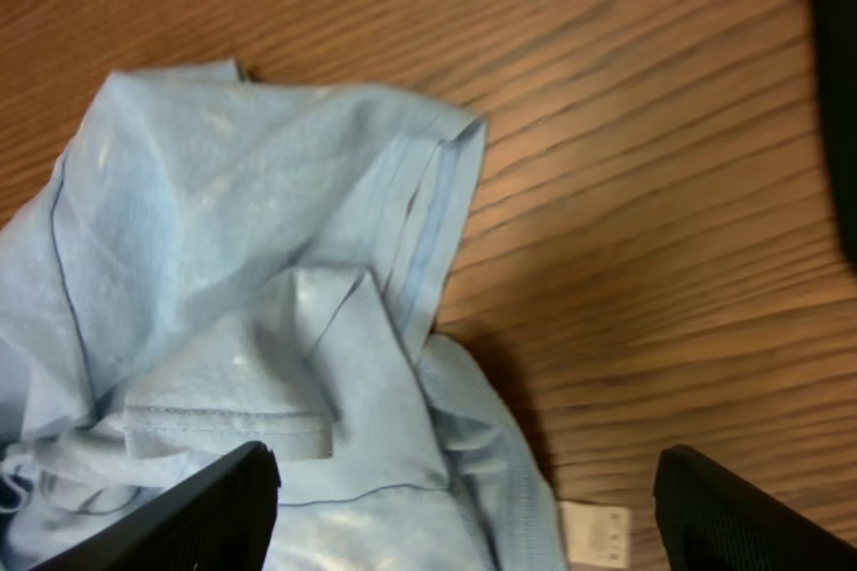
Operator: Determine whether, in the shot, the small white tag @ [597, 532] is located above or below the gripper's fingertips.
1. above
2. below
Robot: 2
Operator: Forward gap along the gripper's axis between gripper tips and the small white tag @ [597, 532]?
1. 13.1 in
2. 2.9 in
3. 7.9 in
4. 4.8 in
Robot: 2
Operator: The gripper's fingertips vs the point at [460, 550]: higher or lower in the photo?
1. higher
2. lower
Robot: 1
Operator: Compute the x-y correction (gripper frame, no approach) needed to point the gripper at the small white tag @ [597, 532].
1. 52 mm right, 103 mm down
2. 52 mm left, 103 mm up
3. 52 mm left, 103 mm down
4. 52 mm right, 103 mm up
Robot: 1
